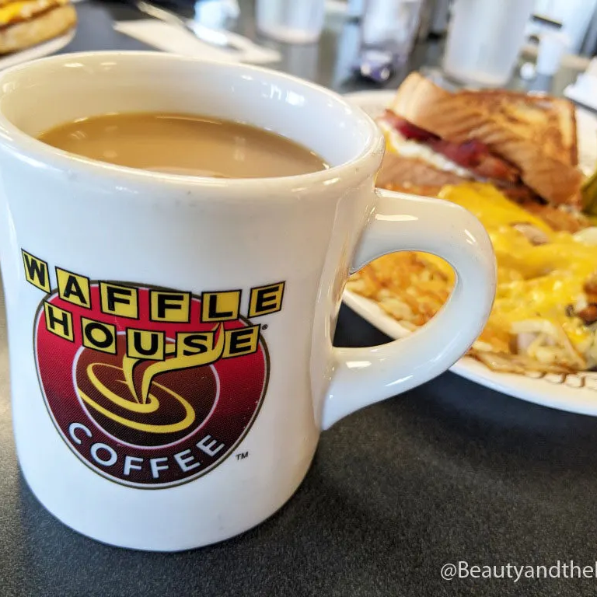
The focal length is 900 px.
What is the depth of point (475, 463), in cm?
26.0
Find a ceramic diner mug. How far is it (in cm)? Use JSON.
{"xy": [196, 295], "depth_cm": 20.4}
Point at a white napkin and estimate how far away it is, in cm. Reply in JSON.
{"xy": [191, 43], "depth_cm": 51.6}
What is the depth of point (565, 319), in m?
0.298
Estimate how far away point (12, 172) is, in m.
0.201
